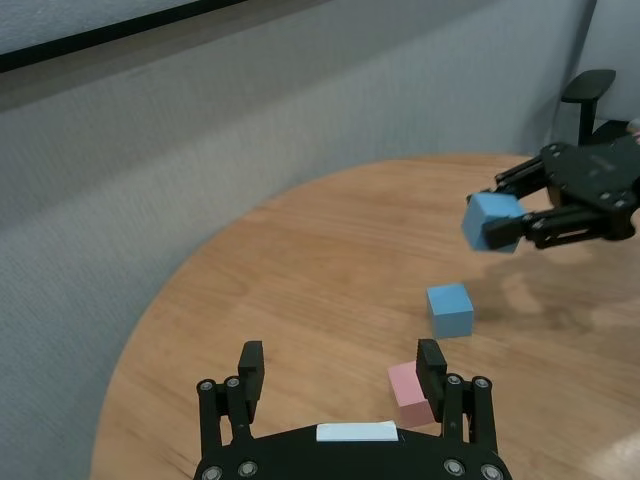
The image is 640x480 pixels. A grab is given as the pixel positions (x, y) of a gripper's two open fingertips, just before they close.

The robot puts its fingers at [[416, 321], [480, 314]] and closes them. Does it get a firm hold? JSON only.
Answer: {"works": true}

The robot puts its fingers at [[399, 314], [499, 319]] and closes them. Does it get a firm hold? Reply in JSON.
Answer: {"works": true}

